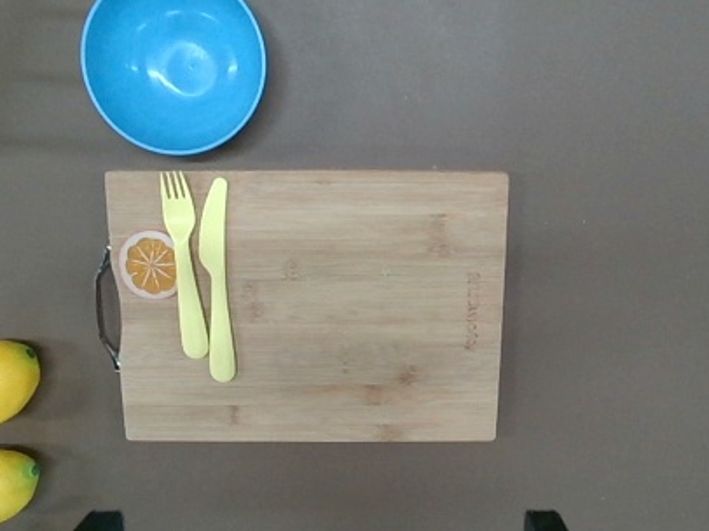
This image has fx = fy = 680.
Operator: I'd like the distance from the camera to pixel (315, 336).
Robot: approx. 0.58 m
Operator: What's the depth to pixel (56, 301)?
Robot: approx. 0.59 m
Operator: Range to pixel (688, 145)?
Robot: approx. 0.56 m
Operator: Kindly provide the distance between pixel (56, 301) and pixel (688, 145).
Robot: approx. 0.56 m
